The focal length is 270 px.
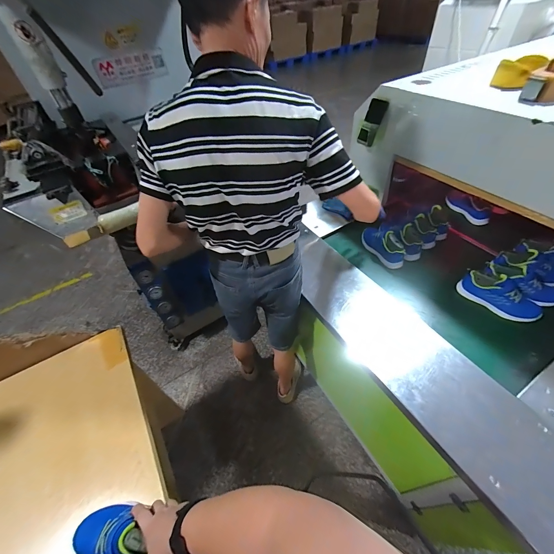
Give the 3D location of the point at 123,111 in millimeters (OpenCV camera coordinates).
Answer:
(-649, -700, 1143)

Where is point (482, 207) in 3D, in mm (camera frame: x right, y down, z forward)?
(881, -298, 1160)

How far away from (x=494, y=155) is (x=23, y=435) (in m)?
1.648

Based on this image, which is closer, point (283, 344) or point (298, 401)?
point (283, 344)

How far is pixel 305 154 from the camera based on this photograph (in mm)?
587

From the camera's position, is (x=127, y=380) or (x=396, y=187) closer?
(x=127, y=380)

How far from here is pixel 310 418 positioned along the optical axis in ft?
4.424

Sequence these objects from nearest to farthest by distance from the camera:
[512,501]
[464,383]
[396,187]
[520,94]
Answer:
1. [512,501]
2. [464,383]
3. [520,94]
4. [396,187]

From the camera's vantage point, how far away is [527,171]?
33.51 inches

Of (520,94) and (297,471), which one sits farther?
(297,471)

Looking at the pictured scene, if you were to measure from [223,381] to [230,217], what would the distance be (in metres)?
1.181

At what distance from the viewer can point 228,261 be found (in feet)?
2.546

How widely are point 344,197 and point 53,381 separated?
92.5 cm

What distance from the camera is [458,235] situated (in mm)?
1144

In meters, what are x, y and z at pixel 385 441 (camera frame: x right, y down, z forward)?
(0.508, 0.772, 1.264)

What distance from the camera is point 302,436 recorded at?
131.2 cm

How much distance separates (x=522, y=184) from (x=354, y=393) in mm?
1101

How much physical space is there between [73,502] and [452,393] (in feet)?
3.724

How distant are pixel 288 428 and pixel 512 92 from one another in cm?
157.3

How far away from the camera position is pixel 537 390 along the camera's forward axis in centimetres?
69.7

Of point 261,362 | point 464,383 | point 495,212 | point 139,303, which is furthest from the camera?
point 139,303

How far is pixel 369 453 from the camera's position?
1.244 m

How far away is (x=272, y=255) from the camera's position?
2.498ft
